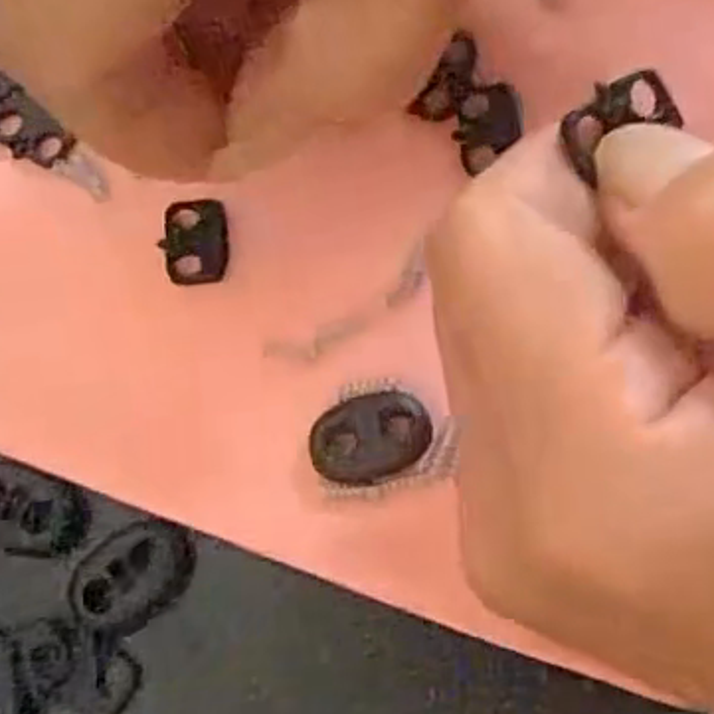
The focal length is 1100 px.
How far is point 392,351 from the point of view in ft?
0.677

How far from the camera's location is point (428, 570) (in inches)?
7.60

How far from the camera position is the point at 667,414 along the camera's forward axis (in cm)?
12.8

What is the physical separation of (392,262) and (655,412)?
0.091 m

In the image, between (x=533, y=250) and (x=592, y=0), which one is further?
(x=592, y=0)

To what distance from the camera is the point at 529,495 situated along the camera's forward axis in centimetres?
13.0

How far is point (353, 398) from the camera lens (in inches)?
7.98

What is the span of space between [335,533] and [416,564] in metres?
0.015

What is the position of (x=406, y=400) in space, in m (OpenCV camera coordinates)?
(0.009, 0.008, 0.202)

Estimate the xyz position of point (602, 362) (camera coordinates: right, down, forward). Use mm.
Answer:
(29, 1, 131)

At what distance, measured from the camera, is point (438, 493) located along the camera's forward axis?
0.652ft

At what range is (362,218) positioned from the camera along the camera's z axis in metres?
0.212

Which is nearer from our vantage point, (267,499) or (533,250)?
(533,250)

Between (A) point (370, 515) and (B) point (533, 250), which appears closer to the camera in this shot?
(B) point (533, 250)

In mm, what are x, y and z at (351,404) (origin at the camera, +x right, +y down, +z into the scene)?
(-1, 9, 201)

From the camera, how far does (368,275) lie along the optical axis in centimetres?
21.1

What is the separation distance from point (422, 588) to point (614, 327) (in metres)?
0.076

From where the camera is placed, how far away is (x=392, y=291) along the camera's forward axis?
0.688 feet

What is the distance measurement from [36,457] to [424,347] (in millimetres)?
74

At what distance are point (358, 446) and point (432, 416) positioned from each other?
1.5 centimetres

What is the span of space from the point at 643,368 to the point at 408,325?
8.1 centimetres
